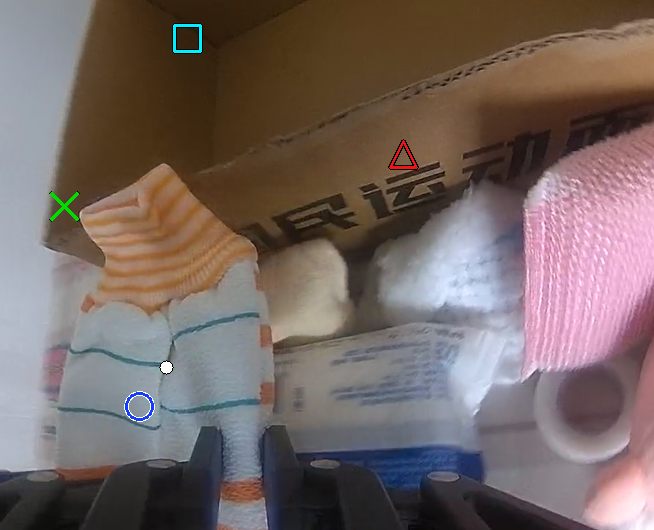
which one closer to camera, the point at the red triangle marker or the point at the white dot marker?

the point at the white dot marker

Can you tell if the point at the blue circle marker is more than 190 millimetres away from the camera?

no

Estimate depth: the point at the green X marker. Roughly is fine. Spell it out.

two hundred sixty-three millimetres

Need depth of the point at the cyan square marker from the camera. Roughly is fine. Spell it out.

three hundred eighty-nine millimetres

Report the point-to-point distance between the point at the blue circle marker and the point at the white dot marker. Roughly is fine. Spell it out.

fifteen millimetres

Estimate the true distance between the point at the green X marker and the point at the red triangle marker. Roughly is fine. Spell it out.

one hundred seventy-eight millimetres

